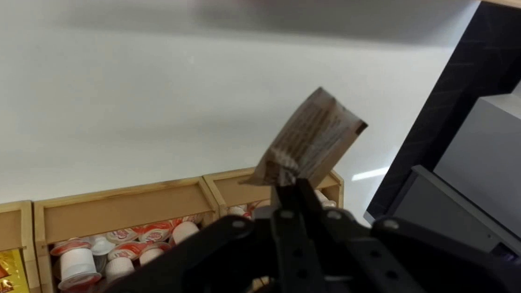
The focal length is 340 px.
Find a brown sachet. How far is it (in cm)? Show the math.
Pixel: (310, 137)
Edge pixels: (275, 185), (342, 105)
Apparent span = √((342 − 275)² + (185 − 105)²) = 104 px
Actual span ≈ 4.7 cm
Distance = focal length × actual span ÷ apparent span = 340 × 4.7 ÷ 104 = 15.4 cm
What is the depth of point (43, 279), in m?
0.28
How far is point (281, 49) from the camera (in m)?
0.32
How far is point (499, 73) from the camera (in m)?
2.06
